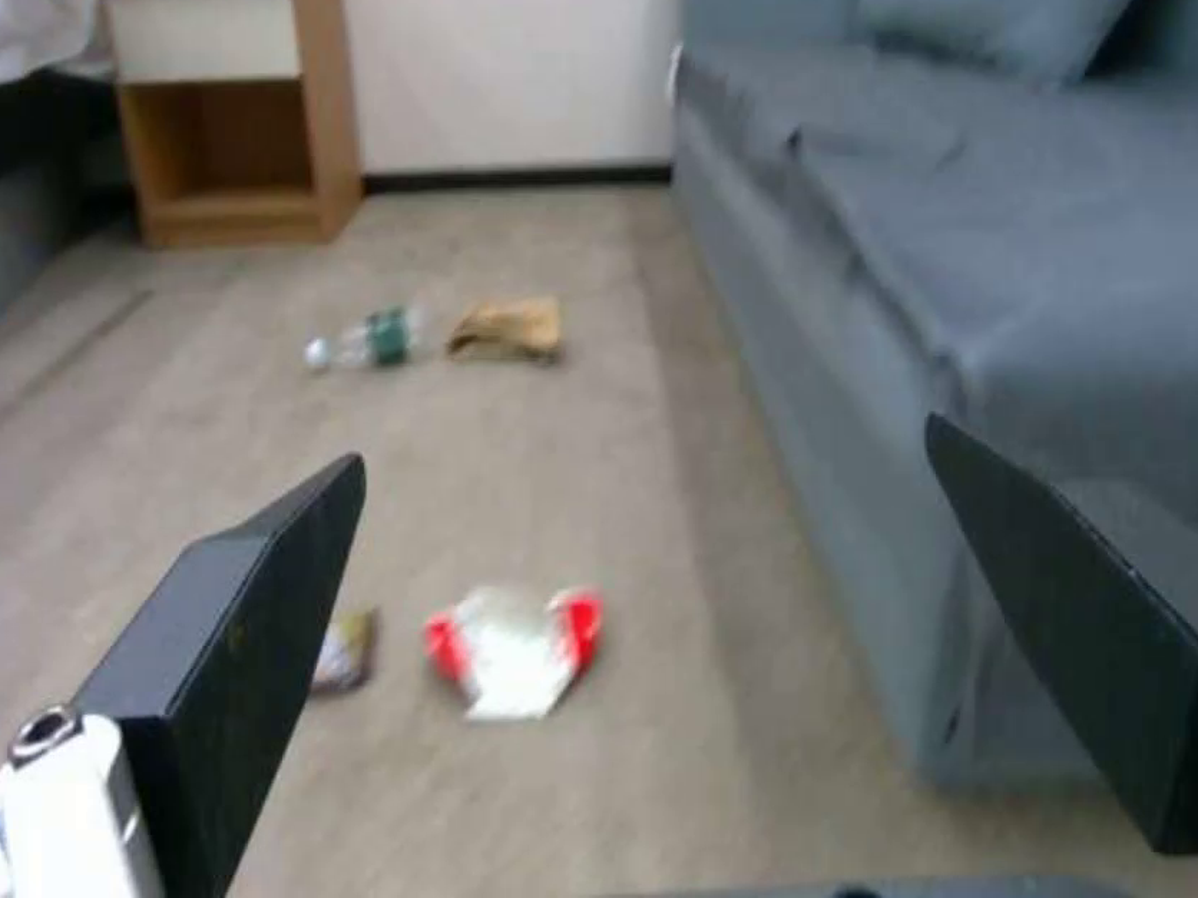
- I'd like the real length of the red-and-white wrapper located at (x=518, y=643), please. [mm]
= 146
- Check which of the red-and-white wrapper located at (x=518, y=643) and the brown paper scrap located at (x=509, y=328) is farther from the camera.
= brown paper scrap
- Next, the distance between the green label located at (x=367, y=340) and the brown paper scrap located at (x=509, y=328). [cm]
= 22.1
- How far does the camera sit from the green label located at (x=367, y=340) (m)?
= 1.098
